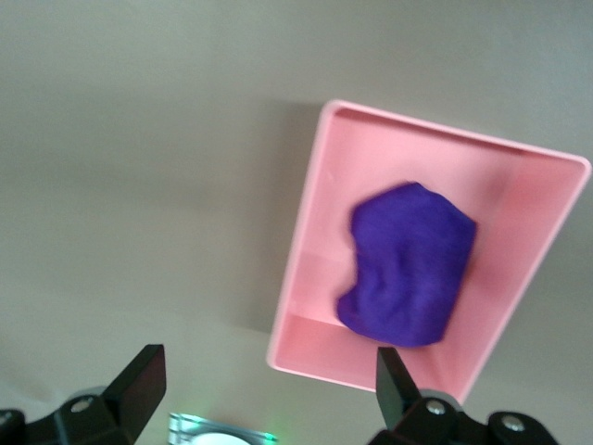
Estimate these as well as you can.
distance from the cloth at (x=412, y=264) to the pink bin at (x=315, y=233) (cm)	13
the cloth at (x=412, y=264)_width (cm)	15
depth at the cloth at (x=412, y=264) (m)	0.46
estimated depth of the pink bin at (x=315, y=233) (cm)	48
